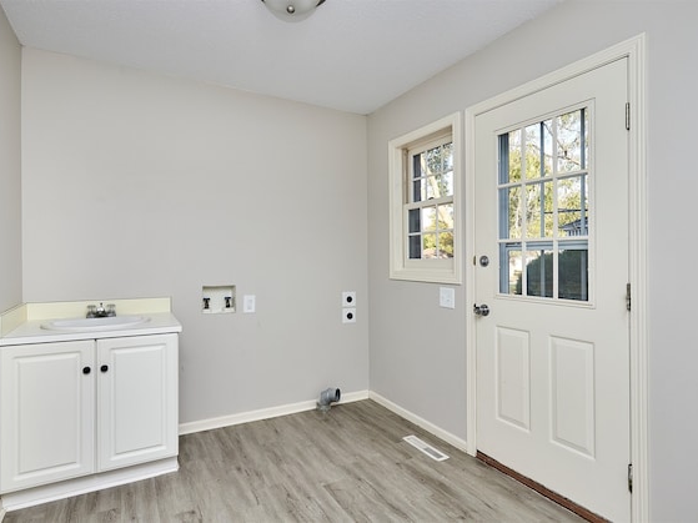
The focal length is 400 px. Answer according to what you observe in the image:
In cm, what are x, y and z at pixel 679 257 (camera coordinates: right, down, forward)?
(127, -1, 160)

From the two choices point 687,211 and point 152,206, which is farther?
point 152,206

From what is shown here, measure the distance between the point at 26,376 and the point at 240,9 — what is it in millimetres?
2100

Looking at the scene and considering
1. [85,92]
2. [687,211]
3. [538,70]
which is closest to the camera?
[687,211]

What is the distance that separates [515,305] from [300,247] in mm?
1682

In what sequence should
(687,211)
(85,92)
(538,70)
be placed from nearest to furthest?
(687,211) < (538,70) < (85,92)

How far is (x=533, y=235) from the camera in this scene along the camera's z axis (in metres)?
2.16

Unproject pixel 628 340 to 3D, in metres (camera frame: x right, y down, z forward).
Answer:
(1.19, 0.34, 1.76)

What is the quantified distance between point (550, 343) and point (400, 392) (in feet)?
4.57

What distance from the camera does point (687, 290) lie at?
1576 mm

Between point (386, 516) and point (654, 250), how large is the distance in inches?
65.5

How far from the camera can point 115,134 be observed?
8.48ft

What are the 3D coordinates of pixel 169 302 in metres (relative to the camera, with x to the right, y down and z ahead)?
(-1.24, 0.28, 2.74)

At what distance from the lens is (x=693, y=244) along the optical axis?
156cm

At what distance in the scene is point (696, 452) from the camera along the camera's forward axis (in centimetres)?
156

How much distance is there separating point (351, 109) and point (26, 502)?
10.8 ft

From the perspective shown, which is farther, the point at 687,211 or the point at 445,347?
the point at 445,347

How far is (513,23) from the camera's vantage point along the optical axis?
2179mm

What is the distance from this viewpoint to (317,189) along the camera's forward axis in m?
3.33

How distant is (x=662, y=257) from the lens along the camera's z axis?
1651mm

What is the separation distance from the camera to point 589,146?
1.89 metres

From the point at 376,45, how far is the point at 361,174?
1270 millimetres

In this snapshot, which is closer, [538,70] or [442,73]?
[538,70]
